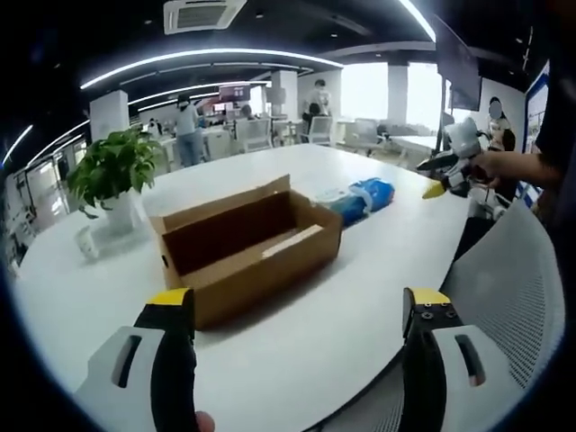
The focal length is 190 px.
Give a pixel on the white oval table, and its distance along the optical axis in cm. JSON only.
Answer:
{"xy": [360, 269], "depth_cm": 33.0}

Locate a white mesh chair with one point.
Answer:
(504, 306)

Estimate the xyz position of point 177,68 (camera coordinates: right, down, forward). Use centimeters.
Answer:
(-321.6, -381.5, 338.0)

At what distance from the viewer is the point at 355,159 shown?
0.98 meters

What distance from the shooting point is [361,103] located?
4.87 metres

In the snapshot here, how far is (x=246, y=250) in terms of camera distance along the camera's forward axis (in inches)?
14.94

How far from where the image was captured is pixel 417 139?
221.5cm

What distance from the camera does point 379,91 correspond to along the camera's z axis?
4.28m

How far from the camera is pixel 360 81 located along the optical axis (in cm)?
457.8

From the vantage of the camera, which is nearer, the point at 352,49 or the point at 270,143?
the point at 270,143

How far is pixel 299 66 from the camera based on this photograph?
17.194ft

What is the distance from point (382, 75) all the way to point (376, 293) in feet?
19.13

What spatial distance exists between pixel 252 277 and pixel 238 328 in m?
0.09

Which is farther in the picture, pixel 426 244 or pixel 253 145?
pixel 253 145

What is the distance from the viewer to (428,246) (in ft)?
1.20

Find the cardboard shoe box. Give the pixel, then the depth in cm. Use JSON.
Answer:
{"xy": [242, 247], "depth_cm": 38.5}

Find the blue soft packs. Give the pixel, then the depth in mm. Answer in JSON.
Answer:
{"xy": [360, 195], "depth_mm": 484}

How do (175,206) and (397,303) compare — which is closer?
(397,303)

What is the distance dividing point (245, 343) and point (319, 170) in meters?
0.72

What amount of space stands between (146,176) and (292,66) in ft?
22.19

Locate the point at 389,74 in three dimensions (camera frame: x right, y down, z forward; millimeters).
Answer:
(2573, -3693, 3803)

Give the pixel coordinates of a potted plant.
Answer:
[112,170]
